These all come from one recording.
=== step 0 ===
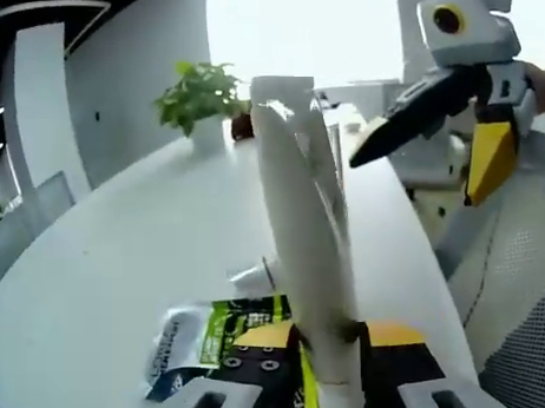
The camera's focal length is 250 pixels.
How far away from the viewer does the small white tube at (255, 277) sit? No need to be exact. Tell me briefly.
Around 234 mm.
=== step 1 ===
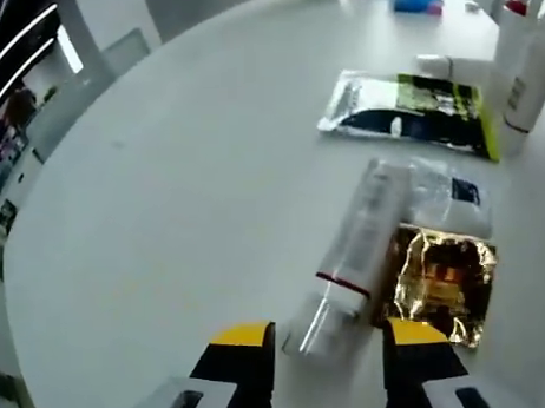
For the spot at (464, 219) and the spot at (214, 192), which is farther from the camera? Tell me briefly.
The spot at (214, 192) is further.
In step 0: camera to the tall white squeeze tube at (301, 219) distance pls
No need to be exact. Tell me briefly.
It's 79 mm away.
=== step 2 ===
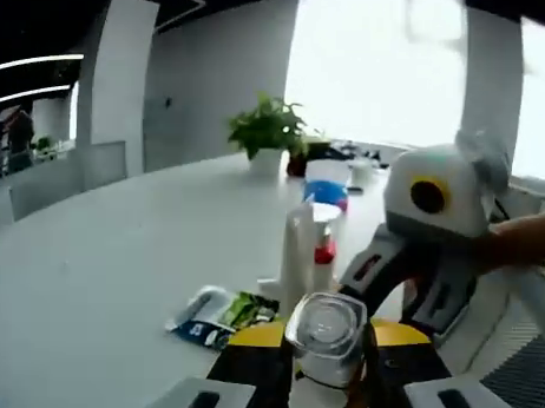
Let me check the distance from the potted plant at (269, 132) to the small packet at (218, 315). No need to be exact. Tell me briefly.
Straight line: 807 mm.
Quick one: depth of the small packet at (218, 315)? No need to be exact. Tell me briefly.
Depth: 310 mm.
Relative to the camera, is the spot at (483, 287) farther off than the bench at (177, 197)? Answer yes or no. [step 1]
No
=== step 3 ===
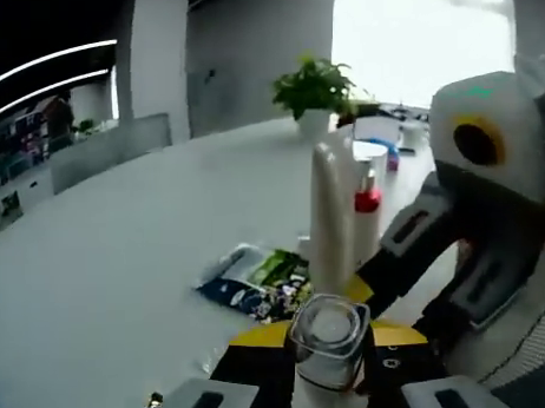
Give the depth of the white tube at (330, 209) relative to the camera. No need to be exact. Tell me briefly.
Maybe 143 mm.
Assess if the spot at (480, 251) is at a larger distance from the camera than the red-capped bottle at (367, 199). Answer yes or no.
No
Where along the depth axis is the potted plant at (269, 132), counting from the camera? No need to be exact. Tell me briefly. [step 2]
I'd say 988 mm.
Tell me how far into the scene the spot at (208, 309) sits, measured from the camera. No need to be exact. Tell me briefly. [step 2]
320 mm, roughly.
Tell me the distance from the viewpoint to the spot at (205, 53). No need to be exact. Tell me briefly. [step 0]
It's roughly 1977 mm from the lens.
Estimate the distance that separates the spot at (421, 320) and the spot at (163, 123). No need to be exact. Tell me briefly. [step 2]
That's roughly 3398 mm.
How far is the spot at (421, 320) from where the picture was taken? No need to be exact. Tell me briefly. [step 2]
Looks like 113 mm.
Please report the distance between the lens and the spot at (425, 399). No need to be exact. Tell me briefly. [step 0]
41 mm, roughly.
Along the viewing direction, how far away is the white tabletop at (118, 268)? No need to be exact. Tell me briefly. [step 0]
340 mm.
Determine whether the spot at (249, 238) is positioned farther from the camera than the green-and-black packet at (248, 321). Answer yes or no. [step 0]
Yes
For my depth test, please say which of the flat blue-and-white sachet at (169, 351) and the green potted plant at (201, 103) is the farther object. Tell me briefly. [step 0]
The green potted plant is more distant.
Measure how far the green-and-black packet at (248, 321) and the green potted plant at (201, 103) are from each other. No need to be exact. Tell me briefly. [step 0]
~784 mm
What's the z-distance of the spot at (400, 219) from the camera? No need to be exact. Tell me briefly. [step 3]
I'd estimate 137 mm.
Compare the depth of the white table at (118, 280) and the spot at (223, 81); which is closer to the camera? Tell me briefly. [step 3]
It's the white table at (118, 280).
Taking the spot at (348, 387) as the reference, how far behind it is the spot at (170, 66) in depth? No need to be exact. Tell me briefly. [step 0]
Around 1915 mm deeper.
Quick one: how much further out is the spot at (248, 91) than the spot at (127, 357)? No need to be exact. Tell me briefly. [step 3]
Close to 2494 mm.
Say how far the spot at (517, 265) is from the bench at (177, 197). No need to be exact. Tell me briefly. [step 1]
Roughly 267 mm in a straight line.
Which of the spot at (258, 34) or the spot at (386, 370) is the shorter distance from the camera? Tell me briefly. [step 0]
Should be the spot at (386, 370).
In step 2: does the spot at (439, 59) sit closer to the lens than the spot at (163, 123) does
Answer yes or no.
Yes
